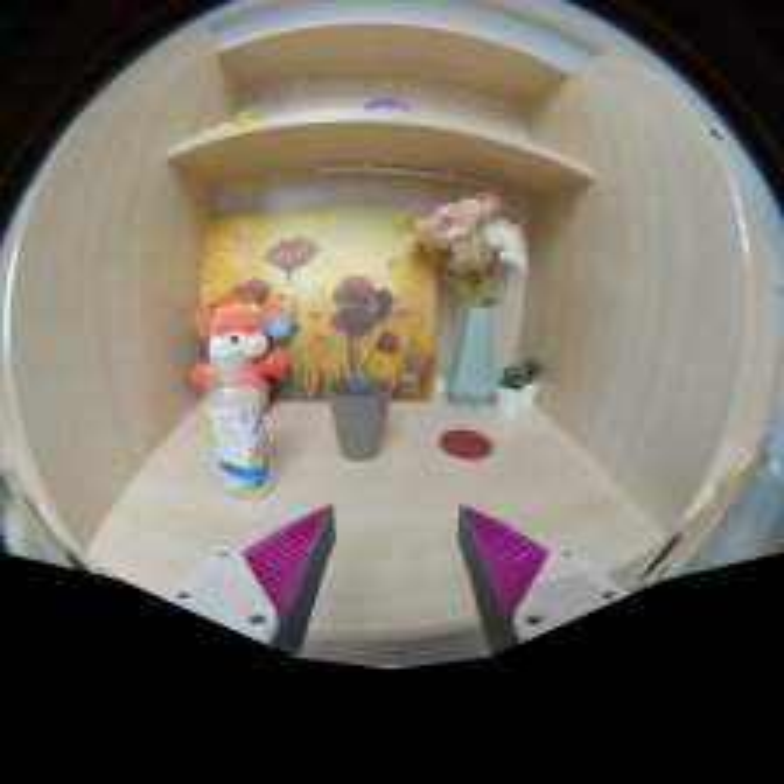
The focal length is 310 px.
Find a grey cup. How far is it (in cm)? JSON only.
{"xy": [362, 421], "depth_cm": 39.6}
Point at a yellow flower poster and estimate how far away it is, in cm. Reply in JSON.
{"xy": [337, 295], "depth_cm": 57.1}
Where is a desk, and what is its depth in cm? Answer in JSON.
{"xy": [386, 491], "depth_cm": 37.2}
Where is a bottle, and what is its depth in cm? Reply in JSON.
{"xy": [239, 435], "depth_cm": 29.8}
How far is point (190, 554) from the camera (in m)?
0.233
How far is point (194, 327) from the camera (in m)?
0.535
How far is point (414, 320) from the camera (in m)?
0.597
